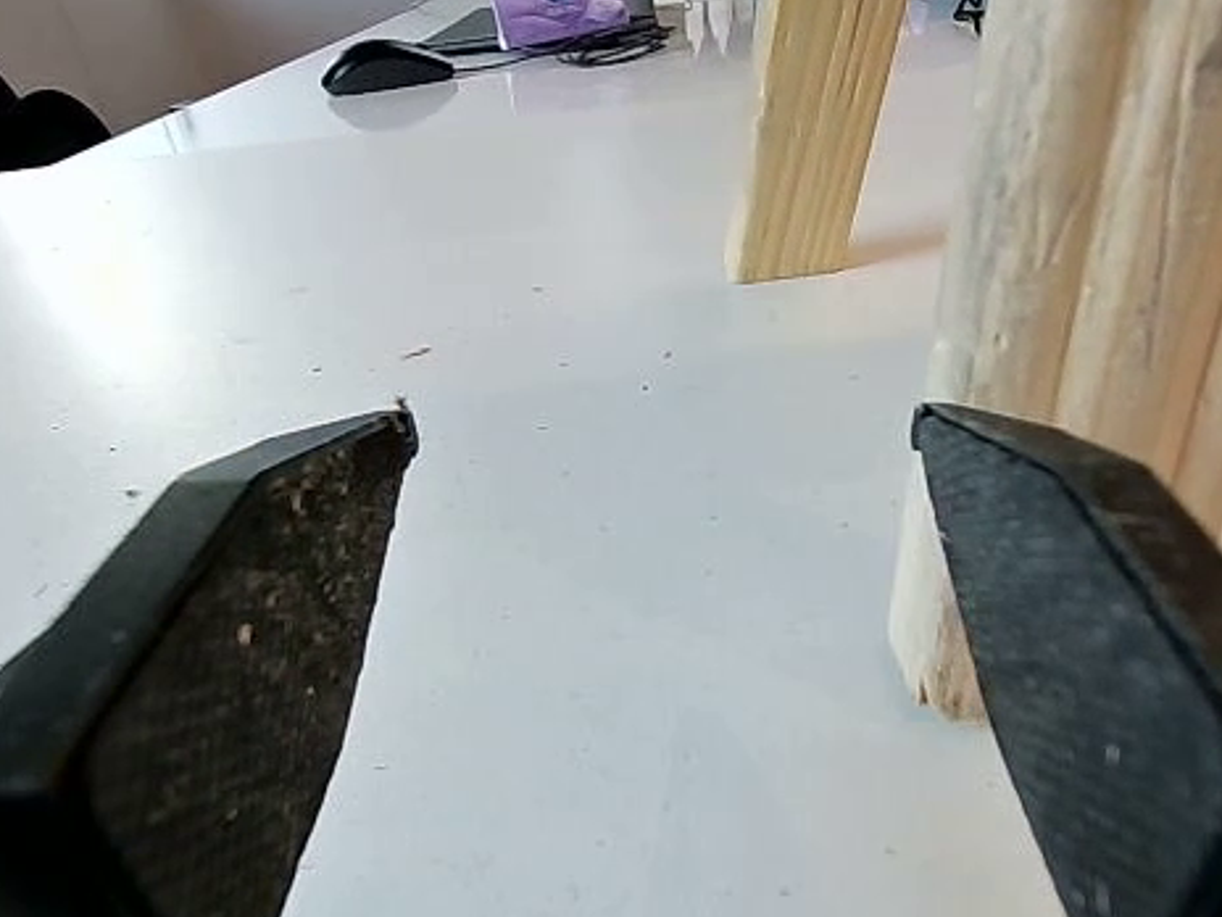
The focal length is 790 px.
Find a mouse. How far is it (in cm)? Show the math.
Position in the image: (380, 64)
Edges: (329, 73), (441, 55)
Span in pixels = sqrt((441 - 329)**2 + (73 - 55)**2) = 113 px
Real span ~ 10.3 cm
Depth = focal length * real span / span in pixels = 790 * 10.3 / 113 = 72.0 cm
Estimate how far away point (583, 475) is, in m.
0.198
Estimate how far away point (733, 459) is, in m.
0.199
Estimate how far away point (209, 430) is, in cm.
23.3
